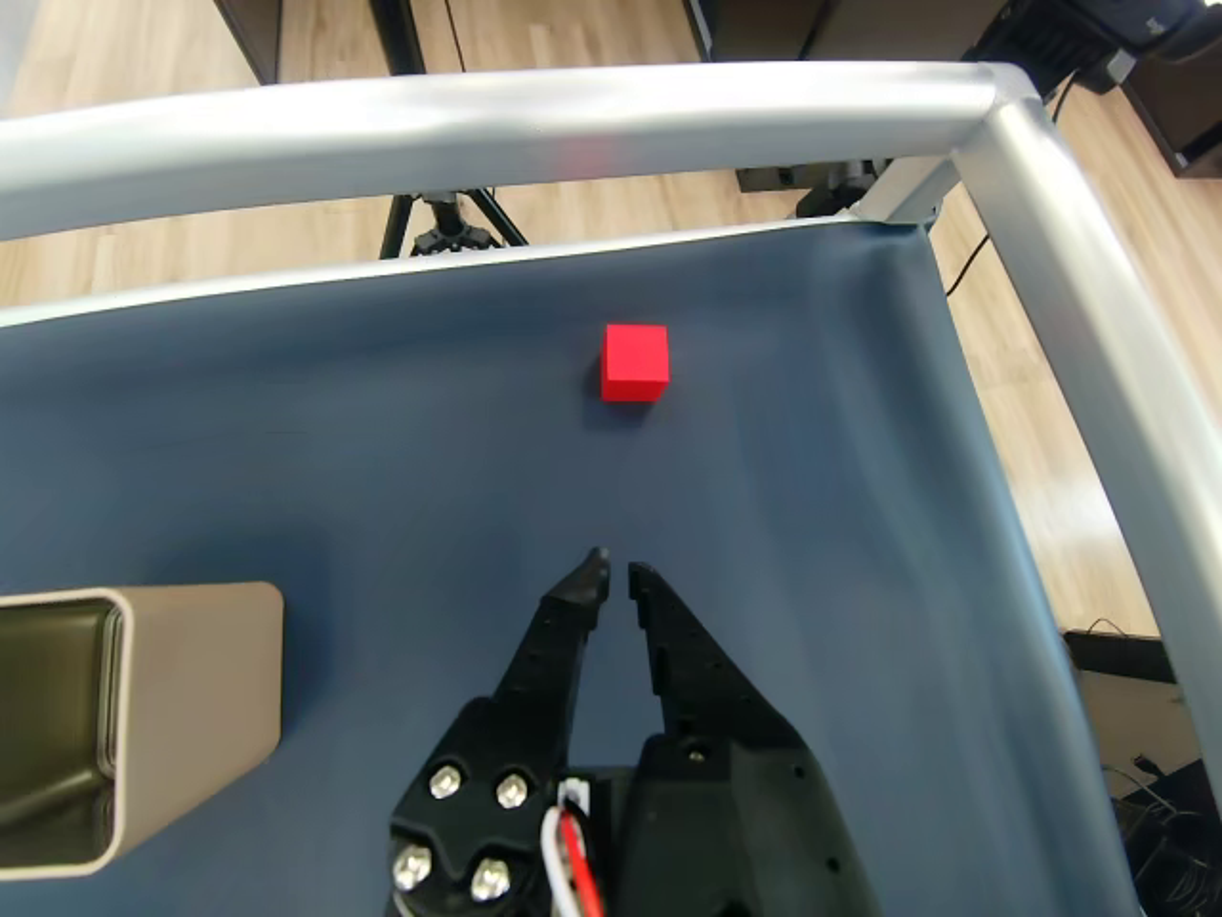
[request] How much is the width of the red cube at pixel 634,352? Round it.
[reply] Just about 3 centimetres.
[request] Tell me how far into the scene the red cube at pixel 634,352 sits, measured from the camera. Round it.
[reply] The red cube at pixel 634,352 sits about 24 centimetres away.
